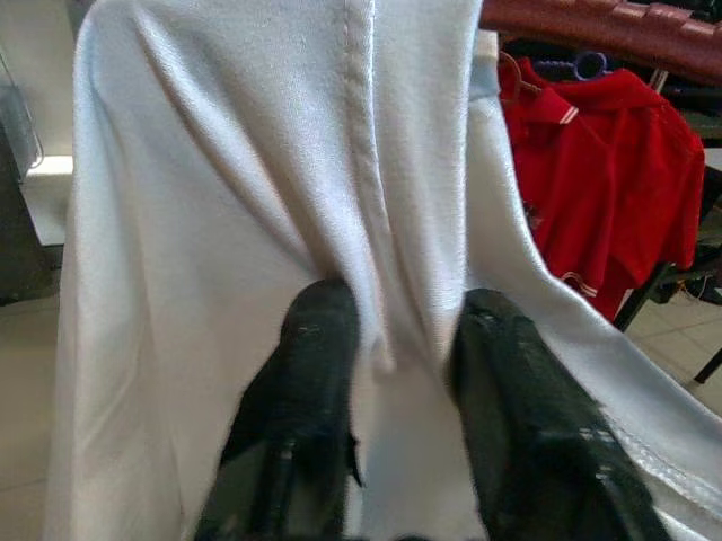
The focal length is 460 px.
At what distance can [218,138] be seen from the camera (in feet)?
0.307

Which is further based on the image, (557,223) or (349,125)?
(557,223)

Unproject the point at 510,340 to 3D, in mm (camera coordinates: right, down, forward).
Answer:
(24, 11, 73)

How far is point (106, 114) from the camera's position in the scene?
0.344ft

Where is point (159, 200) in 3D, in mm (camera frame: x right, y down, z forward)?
(-50, -17, 112)

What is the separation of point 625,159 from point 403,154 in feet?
2.252

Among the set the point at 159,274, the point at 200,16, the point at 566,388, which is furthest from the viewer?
the point at 159,274

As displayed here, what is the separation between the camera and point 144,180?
111mm

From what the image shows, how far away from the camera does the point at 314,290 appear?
0.279 feet

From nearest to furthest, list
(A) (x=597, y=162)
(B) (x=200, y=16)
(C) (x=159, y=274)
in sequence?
1. (B) (x=200, y=16)
2. (C) (x=159, y=274)
3. (A) (x=597, y=162)

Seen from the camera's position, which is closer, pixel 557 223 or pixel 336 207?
pixel 336 207

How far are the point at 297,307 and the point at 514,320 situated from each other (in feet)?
0.123

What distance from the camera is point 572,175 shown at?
22.88 inches

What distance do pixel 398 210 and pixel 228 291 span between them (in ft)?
0.178

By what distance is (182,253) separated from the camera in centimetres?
11.8

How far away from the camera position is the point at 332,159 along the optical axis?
8.9 centimetres

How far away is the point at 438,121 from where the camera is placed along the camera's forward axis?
84mm

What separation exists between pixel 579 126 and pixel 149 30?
0.575 metres

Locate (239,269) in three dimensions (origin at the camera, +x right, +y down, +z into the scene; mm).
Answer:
(-30, 0, 113)

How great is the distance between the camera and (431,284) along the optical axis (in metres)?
0.089

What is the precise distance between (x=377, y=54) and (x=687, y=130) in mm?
717

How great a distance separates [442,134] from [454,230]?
18mm

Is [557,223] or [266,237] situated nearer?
[266,237]
